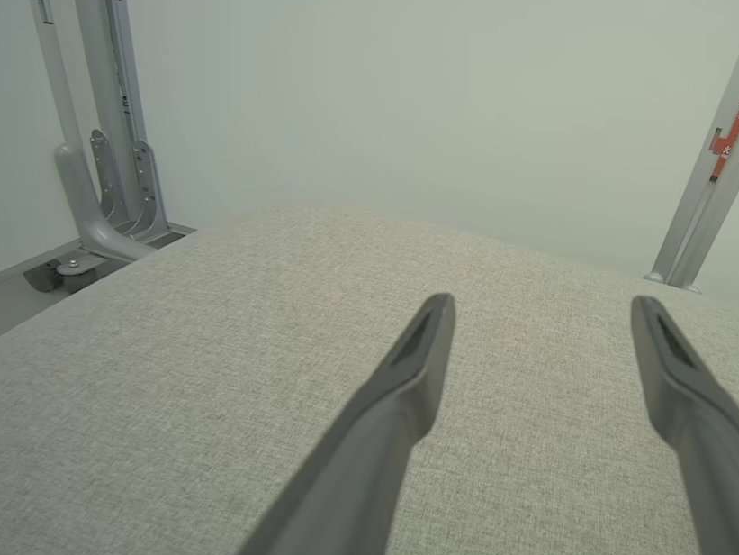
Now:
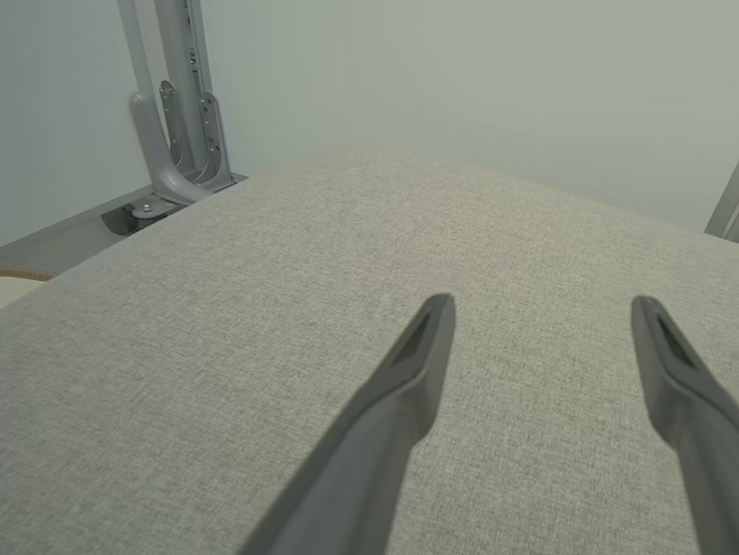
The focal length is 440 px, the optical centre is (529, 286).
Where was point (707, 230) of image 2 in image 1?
[654, 269]
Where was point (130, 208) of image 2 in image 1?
[55, 264]
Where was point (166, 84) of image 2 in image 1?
[96, 133]
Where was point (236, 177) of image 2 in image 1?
[173, 227]
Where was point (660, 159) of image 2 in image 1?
[604, 202]
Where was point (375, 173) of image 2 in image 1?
[306, 234]
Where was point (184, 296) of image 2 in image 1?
[78, 391]
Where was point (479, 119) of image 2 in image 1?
[425, 166]
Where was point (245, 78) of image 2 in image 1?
[181, 127]
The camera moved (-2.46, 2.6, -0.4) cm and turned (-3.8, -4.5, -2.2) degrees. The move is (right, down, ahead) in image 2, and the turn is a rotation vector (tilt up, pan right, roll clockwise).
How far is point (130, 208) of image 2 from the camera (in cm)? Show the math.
Same point in image 1: (55, 264)
Lens distortion: too large to triangulate
Depth by eye ≈ 77.5 cm
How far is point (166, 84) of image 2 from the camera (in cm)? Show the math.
Same point in image 1: (96, 133)
Lens distortion: too large to triangulate
Depth by eye ≈ 79.4 cm
